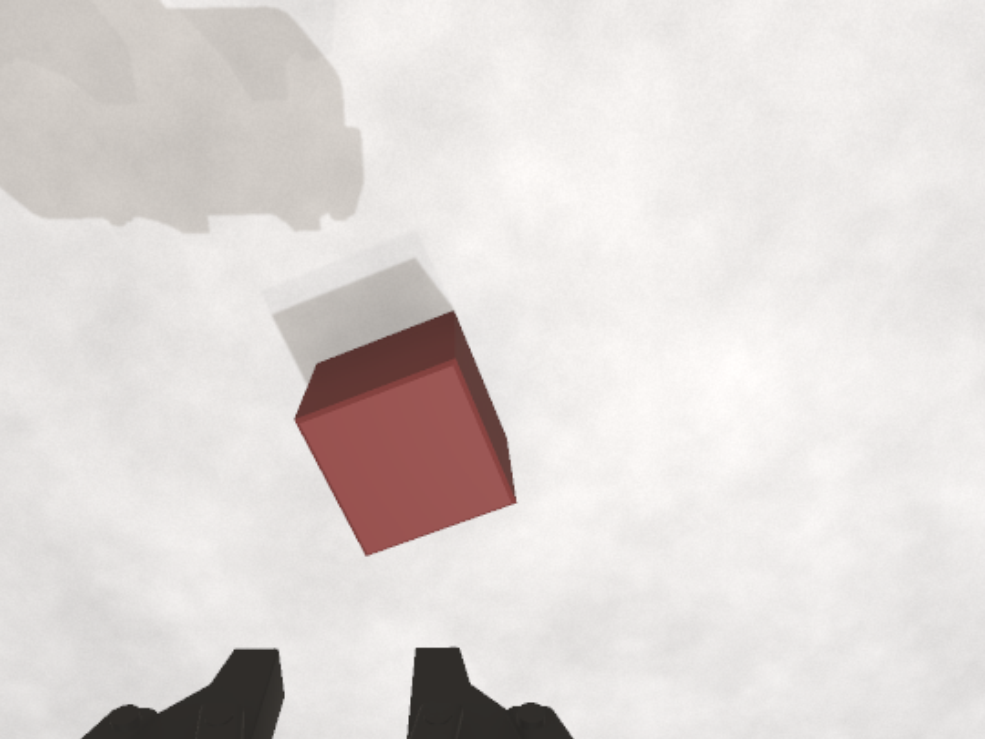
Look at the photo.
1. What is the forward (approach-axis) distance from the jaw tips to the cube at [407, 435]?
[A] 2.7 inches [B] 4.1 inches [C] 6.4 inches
[B]
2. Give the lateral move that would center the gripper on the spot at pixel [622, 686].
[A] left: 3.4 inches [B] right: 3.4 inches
[B]
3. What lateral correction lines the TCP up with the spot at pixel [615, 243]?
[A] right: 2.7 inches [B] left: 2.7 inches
[A]
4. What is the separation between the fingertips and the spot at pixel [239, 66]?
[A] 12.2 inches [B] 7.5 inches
[B]
